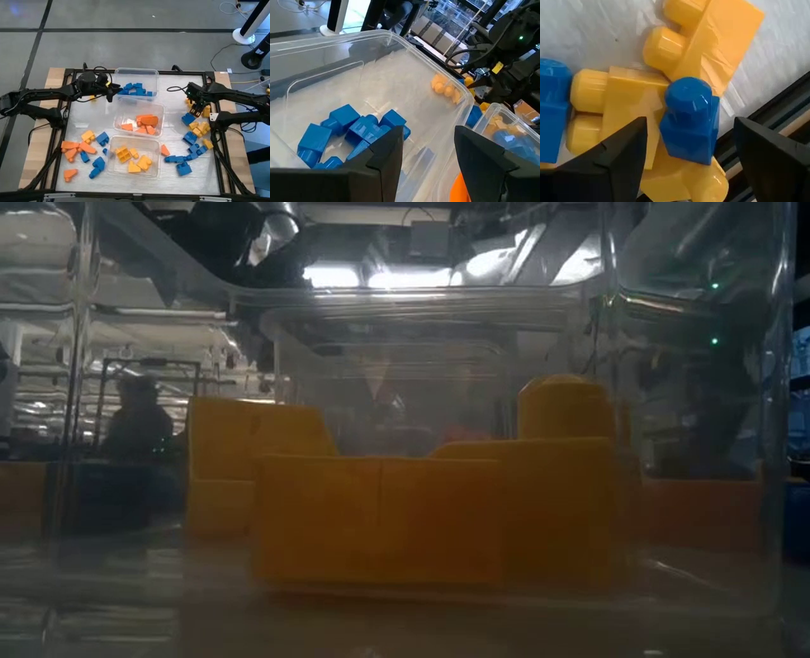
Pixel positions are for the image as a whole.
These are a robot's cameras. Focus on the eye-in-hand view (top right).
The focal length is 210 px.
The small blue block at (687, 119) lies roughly 1.9 centimeters from the fingertips.
